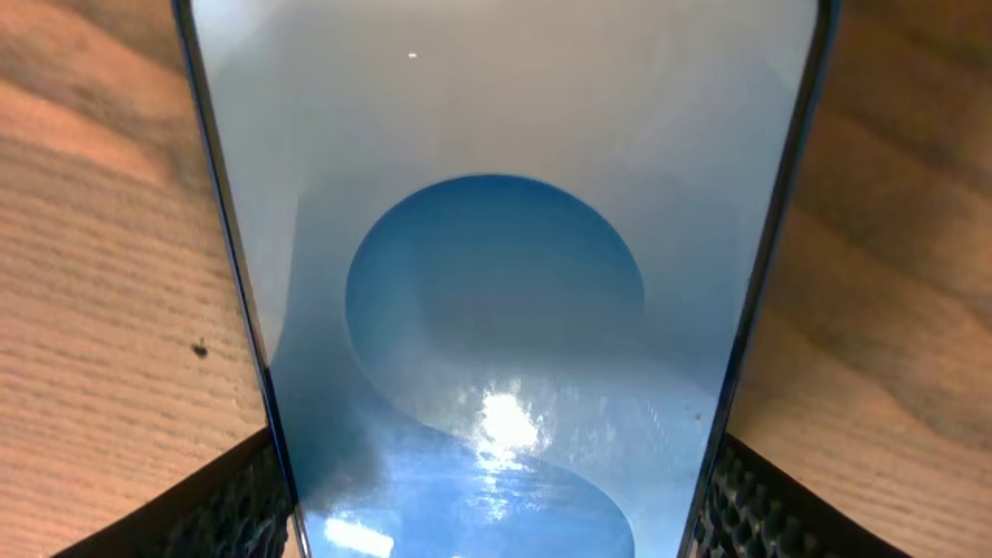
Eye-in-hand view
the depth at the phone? 6.7 centimetres
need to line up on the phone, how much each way 0.2 centimetres to the right / 5.7 centimetres up
